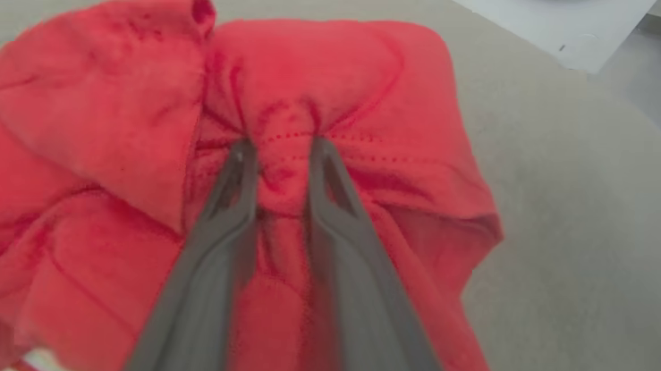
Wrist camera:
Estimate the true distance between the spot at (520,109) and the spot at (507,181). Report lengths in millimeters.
About 105 mm
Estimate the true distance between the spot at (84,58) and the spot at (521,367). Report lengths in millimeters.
About 226 mm
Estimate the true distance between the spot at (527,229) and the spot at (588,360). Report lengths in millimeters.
About 77 mm
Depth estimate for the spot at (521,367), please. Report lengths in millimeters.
About 223 mm
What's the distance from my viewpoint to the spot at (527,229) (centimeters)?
About 28 cm
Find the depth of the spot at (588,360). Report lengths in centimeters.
About 24 cm
